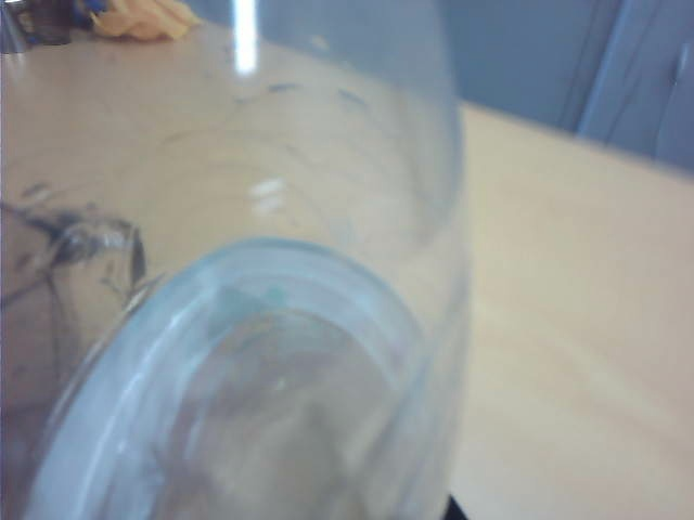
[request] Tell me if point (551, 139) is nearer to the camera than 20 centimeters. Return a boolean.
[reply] False
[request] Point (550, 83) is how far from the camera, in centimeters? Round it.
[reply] Point (550, 83) sits about 172 centimeters away.
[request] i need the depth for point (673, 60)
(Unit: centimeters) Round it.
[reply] It's about 147 centimeters away.
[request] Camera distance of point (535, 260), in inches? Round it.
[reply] About 15 inches.
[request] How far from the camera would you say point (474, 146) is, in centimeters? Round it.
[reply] Roughly 55 centimeters.
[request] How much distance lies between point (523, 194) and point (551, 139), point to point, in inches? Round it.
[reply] Roughly 7 inches in a straight line.
